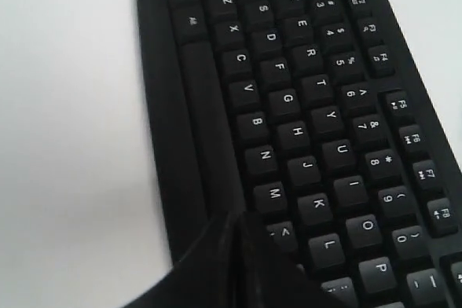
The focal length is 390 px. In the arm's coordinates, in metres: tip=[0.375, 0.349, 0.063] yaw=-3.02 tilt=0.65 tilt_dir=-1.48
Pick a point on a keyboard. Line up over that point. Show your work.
Keyboard: at (292, 115)
Where the gripper would land: (228, 263)
Offset right in the picture ≈ 0.032 m
Offset up in the picture ≈ 0.074 m
Picture right, in the arm's axes = (cos(yaw), sin(yaw)) = (cos(-3.02), sin(-3.02)) = (-0.993, -0.121)
Picture up, in the arm's axes = (-sin(yaw), cos(yaw)) = (0.121, -0.993)
Move = offset right × picture right + offset up × picture up = 0.032 × (-0.993, -0.121) + 0.074 × (0.121, -0.993) = (-0.023, -0.077) m
Target = tip + move = (0.375, 0.349) + (-0.023, -0.077) = (0.352, 0.272) m
Length of the move = √((-0.023)² + (-0.077)²) = 0.080 m
Lined up to begin with (within 0.02 m)? 0.080 ≥ 0.02, so no
